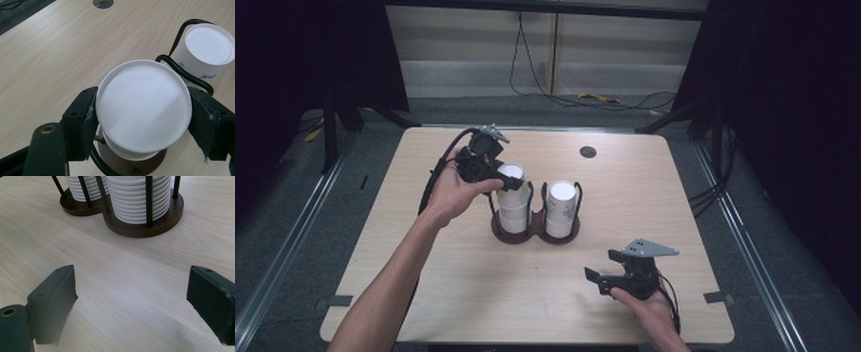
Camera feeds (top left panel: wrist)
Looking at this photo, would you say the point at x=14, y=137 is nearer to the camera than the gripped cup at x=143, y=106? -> No
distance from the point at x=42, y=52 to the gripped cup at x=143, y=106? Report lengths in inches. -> About 11.8 in
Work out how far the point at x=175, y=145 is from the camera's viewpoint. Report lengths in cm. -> About 24.8 cm
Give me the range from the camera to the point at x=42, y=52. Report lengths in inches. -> About 12.8 in
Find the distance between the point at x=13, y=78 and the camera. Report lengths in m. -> About 0.301 m
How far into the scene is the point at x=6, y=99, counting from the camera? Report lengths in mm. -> About 285 mm
